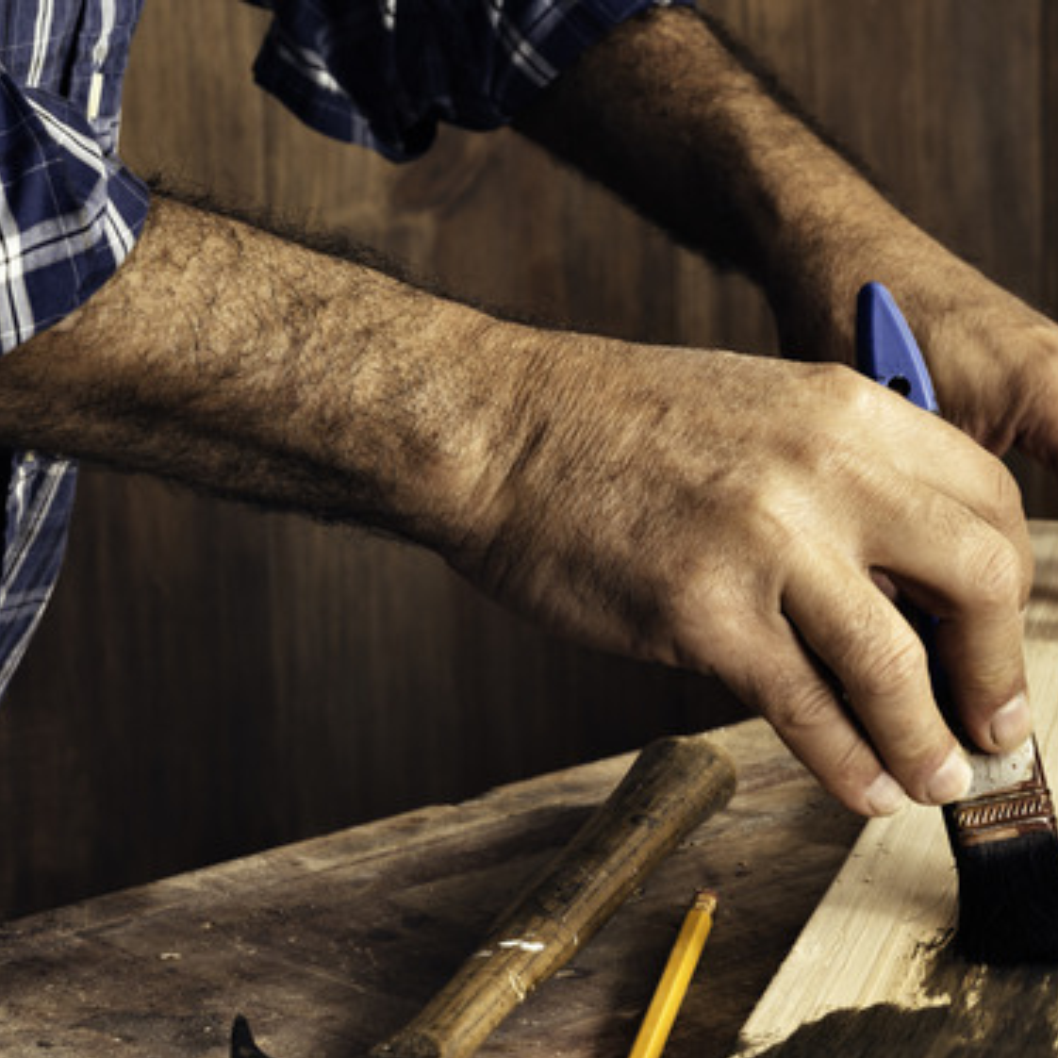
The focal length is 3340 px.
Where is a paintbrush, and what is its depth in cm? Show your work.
Location: (1002, 787)
Edge pixels: (867, 284), (1042, 963)
Size in the image = √((1042 − 867)² + (963 − 284)²) = 701 px
Actual size ≈ 20.3 cm
Distance = focal length × actual size / size in the image = 3340 × 20.3 / 701 = 96.7 cm
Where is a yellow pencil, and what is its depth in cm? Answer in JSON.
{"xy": [657, 1019], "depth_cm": 94.8}
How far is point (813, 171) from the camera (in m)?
1.30
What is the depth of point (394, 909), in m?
1.06
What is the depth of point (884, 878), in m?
1.03
